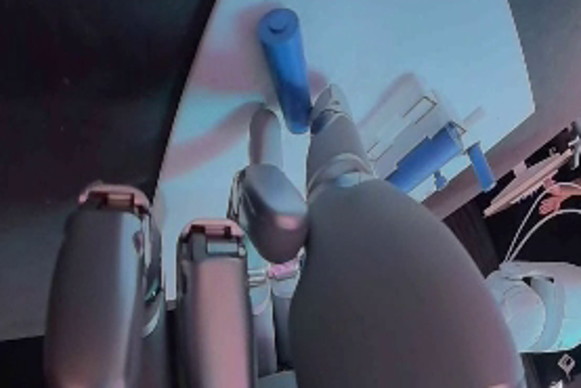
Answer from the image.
> Tell me the actual length of the blue peg @ x=284, y=59. (Unit: inches) Number only.
1.9
> width of the blue peg @ x=284, y=59 in inches? Number only.
0.6
> Depth of the blue peg @ x=284, y=59 from the viewer in inches? Number only.
3.8
